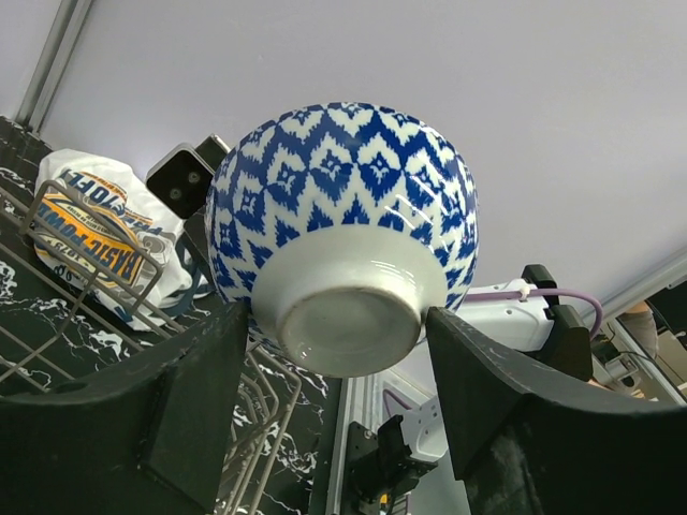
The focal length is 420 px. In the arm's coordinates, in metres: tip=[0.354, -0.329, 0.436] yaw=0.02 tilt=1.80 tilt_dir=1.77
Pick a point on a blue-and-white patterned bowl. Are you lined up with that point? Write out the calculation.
Blue-and-white patterned bowl: at (341, 211)
Going straight down, the gripper lands: below the image
Gap right in the image ≈ -0.024 m
Gap up in the image ≈ 0.003 m
Image right, in the arm's axes = (cos(yaw), sin(yaw)) = (cos(0.02), sin(0.02)) = (1.000, 0.020)
Image up, in the arm's axes = (-sin(yaw), cos(yaw)) = (-0.020, 1.000)
Move = gap right * image right + gap up * image up = -0.024 * (1.000, 0.020) + 0.003 * (-0.020, 1.000) = (-0.024, 0.003) m
Target = tip + move = (0.354, -0.329) + (-0.024, 0.003) = (0.330, -0.326) m
Distance to move = sqrt((-0.024)^2 + 0.003^2) = 0.024 m
Lined up (within 0.02 m)? 0.024 >= 0.02, so no
